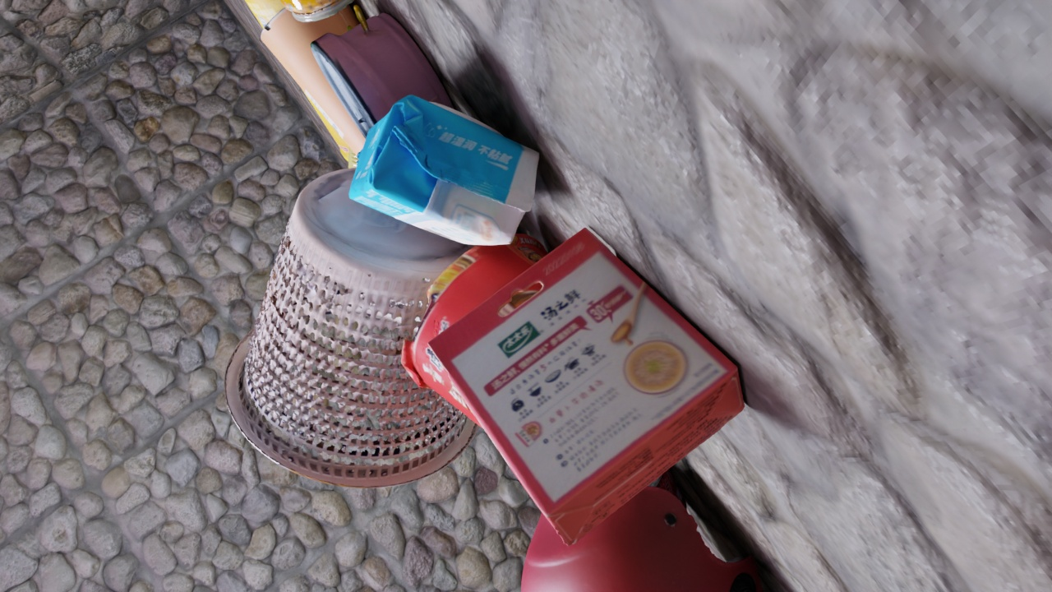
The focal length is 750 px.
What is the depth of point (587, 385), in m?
0.373
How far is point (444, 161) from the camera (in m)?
0.425
